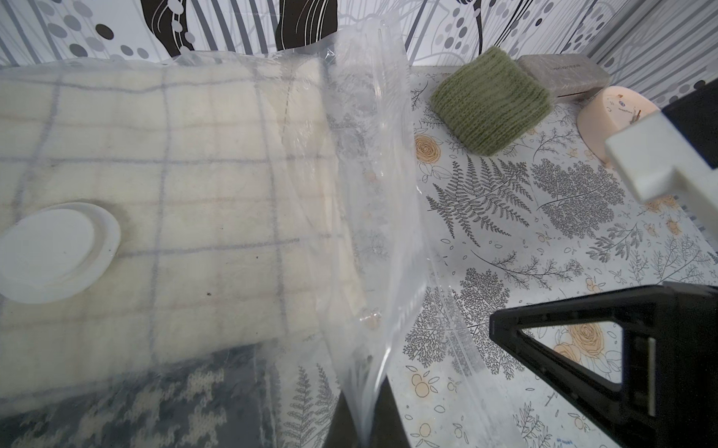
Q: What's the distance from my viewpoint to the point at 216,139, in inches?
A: 7.6 in.
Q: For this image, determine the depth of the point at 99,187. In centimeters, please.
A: 16.2 cm.
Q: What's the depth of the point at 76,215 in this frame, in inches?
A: 5.7 in.
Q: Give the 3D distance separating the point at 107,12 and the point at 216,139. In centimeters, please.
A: 18.8 cm.
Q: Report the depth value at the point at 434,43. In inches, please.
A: 14.4 in.
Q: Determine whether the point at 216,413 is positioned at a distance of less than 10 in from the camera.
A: Yes.
